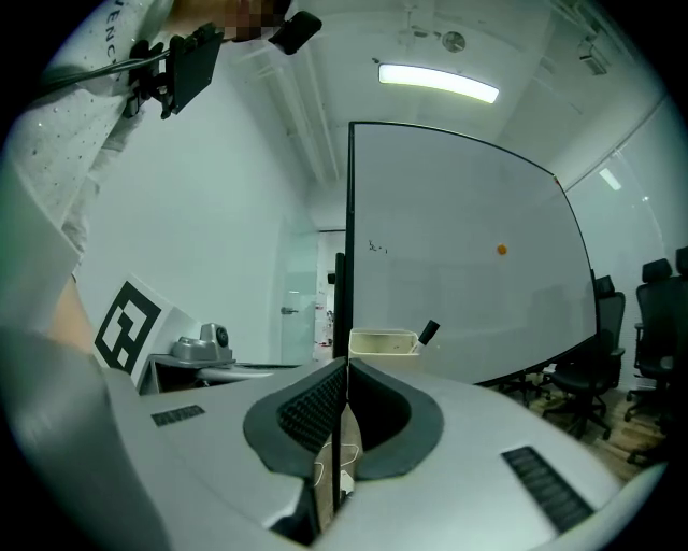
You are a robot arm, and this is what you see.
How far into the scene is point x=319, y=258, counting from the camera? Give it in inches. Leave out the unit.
107.3

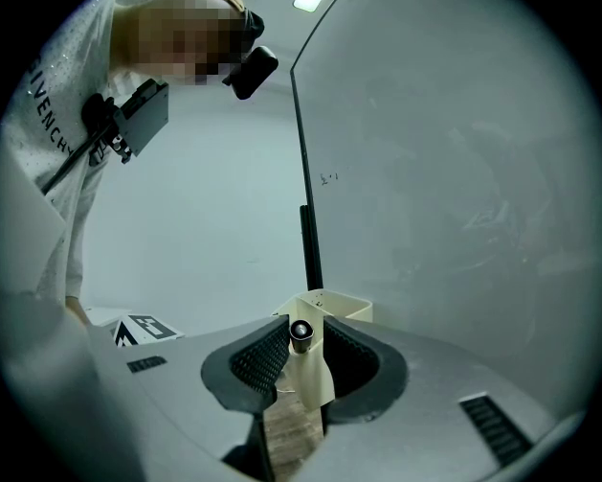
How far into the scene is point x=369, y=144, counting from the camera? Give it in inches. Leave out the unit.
6.0

